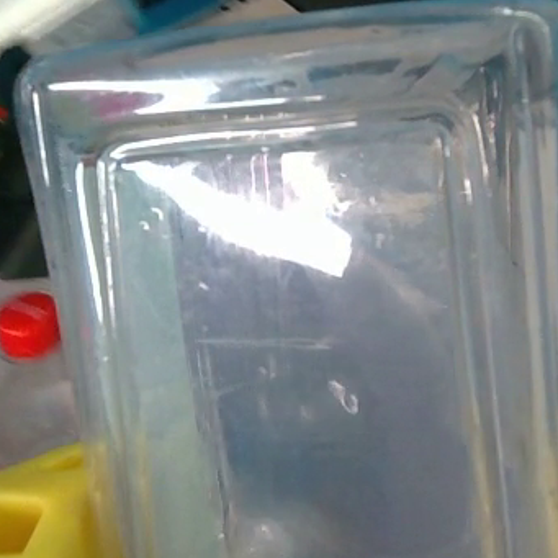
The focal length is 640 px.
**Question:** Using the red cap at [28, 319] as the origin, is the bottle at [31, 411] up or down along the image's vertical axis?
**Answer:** down

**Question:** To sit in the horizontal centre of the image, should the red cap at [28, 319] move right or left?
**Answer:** right

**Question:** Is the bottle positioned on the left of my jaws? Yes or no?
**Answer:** yes

